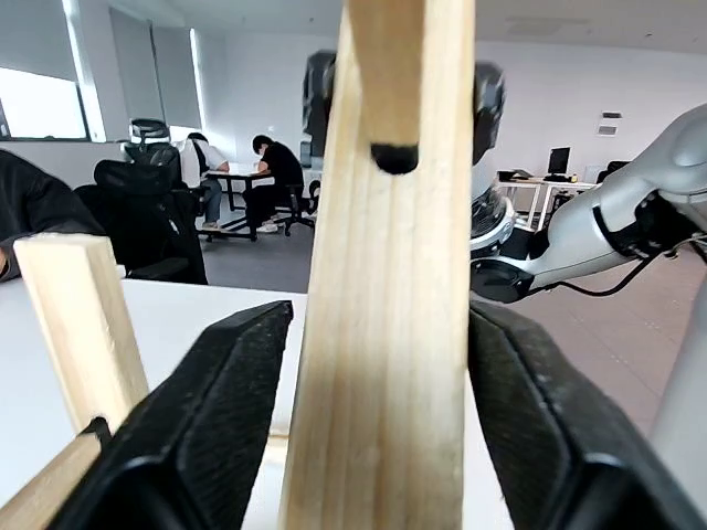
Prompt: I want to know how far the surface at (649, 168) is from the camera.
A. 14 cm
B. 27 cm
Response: B

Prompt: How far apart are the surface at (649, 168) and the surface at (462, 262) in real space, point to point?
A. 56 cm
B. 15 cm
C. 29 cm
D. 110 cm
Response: C

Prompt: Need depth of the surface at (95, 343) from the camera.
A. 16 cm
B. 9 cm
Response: A

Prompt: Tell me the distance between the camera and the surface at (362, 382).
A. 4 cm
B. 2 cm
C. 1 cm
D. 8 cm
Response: D

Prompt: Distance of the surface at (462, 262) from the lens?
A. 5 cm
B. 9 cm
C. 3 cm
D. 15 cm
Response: B

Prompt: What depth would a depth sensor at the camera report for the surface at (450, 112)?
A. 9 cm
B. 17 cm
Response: A

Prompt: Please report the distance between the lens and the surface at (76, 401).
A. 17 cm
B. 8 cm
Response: A

